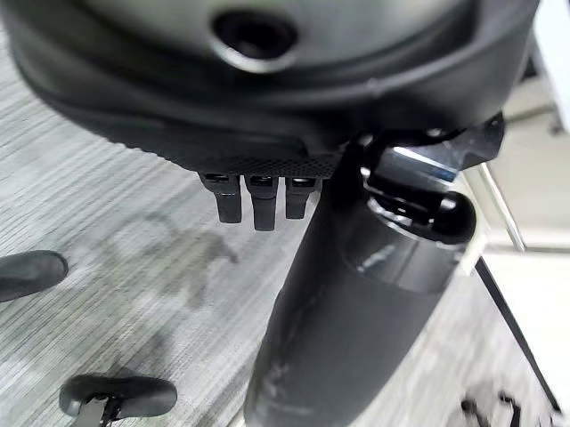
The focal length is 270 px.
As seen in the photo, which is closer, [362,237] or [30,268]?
[362,237]

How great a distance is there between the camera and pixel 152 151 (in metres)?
0.076

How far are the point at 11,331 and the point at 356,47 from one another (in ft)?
2.328

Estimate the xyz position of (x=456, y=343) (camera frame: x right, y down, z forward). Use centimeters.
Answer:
(60.9, 46.5, 103.8)

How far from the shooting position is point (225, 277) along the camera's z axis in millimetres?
644

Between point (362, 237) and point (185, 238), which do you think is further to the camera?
point (185, 238)

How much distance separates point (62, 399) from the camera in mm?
467

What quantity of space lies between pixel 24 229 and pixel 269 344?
0.629 metres

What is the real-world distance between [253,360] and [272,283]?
19.6cm

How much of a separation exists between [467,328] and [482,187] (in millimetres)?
607

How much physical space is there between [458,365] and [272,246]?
906mm

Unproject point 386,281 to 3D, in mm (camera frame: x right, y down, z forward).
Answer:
(18, 12, 55)

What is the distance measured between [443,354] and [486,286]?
359 millimetres

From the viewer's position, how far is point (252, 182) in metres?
0.142

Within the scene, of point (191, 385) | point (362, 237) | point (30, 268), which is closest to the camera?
point (362, 237)

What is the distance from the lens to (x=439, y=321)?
100.5 cm

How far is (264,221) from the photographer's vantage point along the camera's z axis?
206 millimetres

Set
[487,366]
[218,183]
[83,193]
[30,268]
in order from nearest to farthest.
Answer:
[218,183]
[30,268]
[83,193]
[487,366]

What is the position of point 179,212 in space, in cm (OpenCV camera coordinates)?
(-26.3, -2.5, 59.8)

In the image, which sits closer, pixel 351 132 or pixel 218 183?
pixel 351 132

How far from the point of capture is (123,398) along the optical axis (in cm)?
47.8

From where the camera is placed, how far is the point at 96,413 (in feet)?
1.403

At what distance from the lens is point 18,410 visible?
472 millimetres
